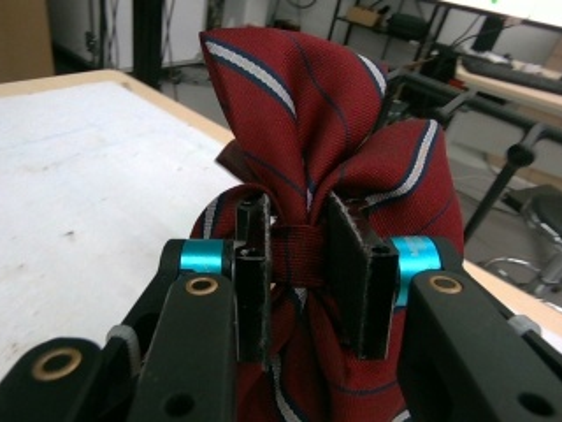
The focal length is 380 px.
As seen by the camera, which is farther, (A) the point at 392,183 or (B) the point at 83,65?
(B) the point at 83,65

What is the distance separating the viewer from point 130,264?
1.050 ft

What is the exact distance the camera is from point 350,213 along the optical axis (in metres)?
0.091

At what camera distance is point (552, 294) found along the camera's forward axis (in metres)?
1.314

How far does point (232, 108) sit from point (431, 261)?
0.196ft

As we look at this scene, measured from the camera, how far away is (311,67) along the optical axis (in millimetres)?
96

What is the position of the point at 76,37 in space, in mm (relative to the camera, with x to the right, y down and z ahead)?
(-1087, -919, 1956)

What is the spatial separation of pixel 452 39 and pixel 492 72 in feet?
5.268

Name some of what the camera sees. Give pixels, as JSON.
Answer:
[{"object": "red striped tie", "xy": [309, 132]}]

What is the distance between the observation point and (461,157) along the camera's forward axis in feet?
7.795

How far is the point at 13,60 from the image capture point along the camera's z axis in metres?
1.606

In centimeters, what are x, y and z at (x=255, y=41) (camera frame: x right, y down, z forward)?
(-0.7, -4.3, 9.6)

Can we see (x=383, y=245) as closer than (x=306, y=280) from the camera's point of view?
Yes

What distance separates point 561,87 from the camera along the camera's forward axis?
1.280m

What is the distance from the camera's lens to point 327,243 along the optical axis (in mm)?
100

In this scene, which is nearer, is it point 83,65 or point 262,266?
point 262,266

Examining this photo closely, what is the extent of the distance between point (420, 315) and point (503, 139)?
6.148 ft

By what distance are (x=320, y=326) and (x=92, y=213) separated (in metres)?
0.324
